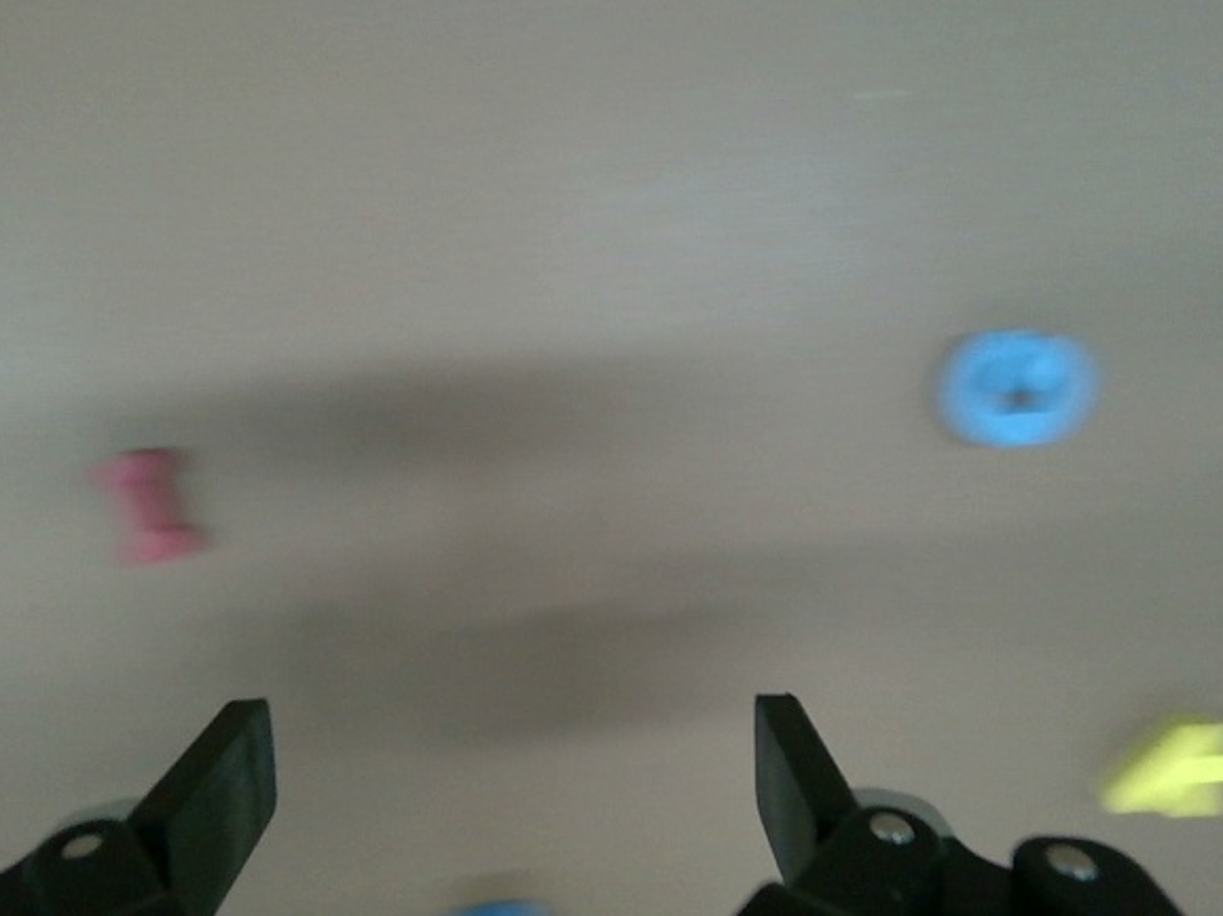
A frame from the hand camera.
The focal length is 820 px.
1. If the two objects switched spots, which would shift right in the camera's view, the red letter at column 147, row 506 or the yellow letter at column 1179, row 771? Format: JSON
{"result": "the red letter"}
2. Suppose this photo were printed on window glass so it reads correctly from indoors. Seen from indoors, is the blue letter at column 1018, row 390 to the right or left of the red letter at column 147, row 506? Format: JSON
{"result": "right"}
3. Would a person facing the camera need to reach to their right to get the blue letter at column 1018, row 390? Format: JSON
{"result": "no"}
